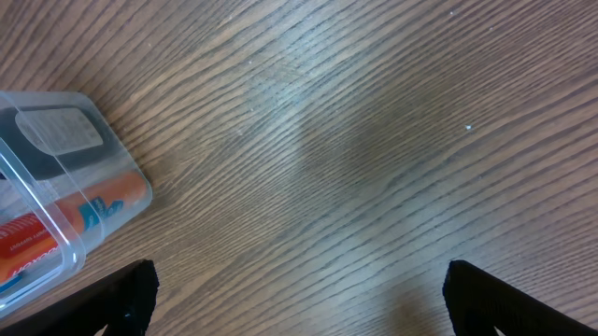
Expressed in the hand's own frame, the displacement to the bottle located at column 47, row 132 is 6.8 inches to the left, 0.3 inches up and 4.9 inches forward.
Right now, the orange tube is 6.8 inches from the gripper tips.
Projected onto the approach axis, the distance from the fingertips to the container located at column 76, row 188 comes to 4.2 inches.
To bring the tool in line with the container, nudge it left.
